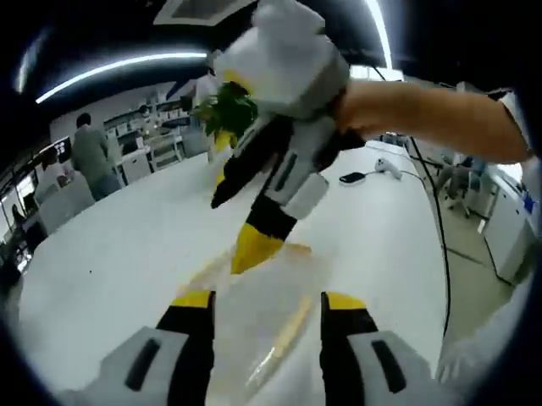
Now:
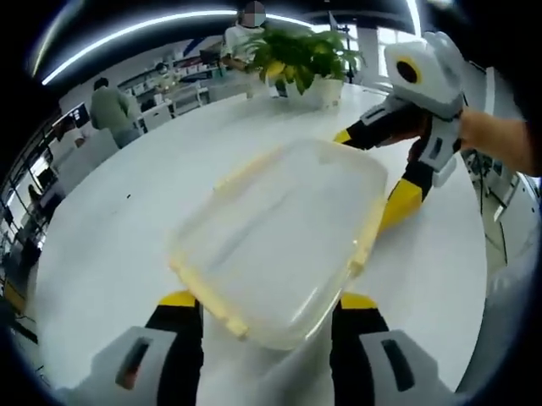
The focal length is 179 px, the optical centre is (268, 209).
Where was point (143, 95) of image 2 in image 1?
[126, 136]
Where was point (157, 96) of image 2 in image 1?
[138, 140]
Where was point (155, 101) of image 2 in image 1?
[137, 144]
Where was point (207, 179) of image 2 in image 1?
[146, 272]
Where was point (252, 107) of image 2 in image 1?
[209, 175]
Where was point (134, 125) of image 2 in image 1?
[113, 170]
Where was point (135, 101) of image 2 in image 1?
[116, 144]
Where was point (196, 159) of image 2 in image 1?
[142, 244]
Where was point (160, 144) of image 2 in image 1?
[122, 212]
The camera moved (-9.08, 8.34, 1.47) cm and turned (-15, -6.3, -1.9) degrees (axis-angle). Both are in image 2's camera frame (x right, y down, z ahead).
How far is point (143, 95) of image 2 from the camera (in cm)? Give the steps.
Match in image 1: (126, 136)
Lens distortion: too large to triangulate
Estimated depth ≈ 304.2 cm
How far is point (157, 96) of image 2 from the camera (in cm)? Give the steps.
Match in image 1: (138, 140)
Lens distortion: too large to triangulate
Estimated depth ≈ 320.5 cm
